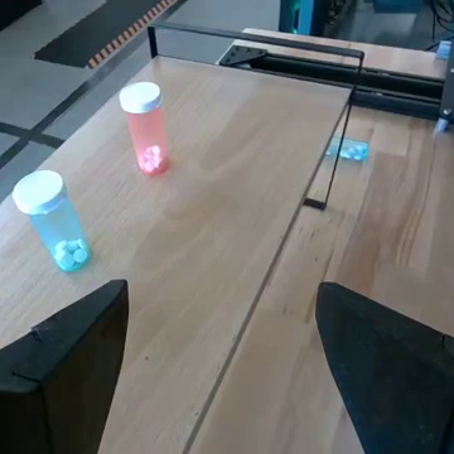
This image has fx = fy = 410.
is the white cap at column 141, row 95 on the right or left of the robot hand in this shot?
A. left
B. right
A
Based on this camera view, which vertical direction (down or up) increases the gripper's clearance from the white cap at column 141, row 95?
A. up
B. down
B
